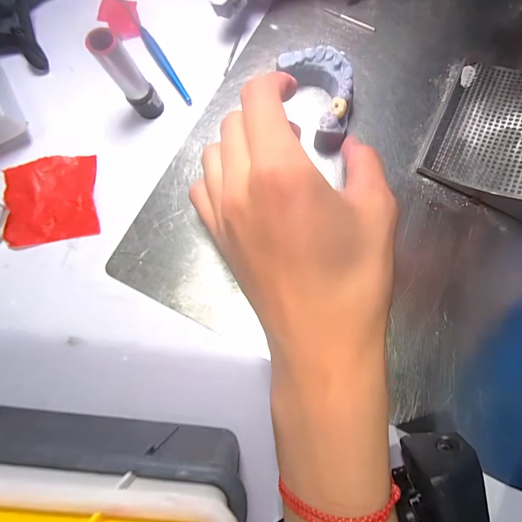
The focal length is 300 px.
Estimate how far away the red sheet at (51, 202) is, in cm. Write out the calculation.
Endpoints: (4, 201), (94, 201)
True span ≈ 5.8 cm
Span in the image = 94 − 4 = 90 px
Distance from the camera = focal length × true span ÷ span in the image = 300 × 5.8 ÷ 90 = 19.3 cm
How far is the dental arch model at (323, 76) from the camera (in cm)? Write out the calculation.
Endpoints: (286, 52), (335, 153)
True span ≈ 7.5 cm
Span in the image = √((335 − 286)² + (153 − 52)²) = 112 px
Distance from the camera = focal length × true span ÷ span in the image = 300 × 7.5 ÷ 112 = 20.1 cm
